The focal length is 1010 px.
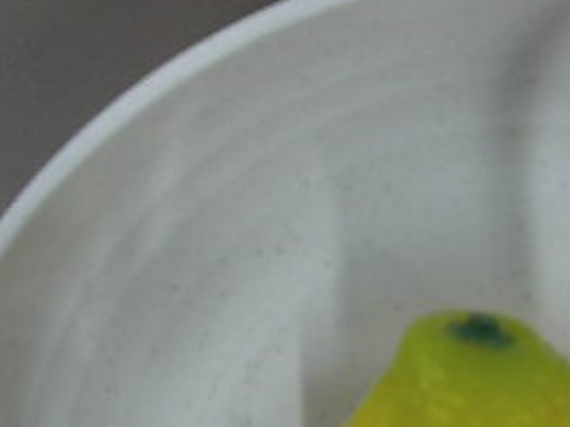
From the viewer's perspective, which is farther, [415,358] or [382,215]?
[382,215]

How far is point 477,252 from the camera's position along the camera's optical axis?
0.534 ft

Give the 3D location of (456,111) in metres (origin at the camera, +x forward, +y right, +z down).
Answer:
(0.154, 0.027, -0.016)

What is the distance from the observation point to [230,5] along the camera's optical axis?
161mm

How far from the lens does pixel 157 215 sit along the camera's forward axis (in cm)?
15.8

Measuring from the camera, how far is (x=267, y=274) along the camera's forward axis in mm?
165

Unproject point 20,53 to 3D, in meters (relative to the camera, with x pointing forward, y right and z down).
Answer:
(0.166, -0.042, -0.026)

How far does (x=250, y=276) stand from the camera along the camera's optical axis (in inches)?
6.50

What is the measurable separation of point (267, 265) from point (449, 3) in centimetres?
5.3

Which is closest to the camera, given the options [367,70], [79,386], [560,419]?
[560,419]

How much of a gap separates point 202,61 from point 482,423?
60 millimetres

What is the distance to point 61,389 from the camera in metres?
0.168

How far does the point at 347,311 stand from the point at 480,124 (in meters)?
0.038

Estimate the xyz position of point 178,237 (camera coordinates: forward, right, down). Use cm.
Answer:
(16.1, -1.7, 0.4)

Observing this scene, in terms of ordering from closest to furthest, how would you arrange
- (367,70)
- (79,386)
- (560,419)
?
(560,419)
(367,70)
(79,386)

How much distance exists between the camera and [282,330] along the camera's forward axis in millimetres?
168

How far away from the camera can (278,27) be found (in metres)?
0.135

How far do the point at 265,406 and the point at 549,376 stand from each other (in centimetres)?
5.9

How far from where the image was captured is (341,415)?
17.2 centimetres

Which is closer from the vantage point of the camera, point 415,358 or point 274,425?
point 415,358

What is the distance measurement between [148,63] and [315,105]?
30 mm
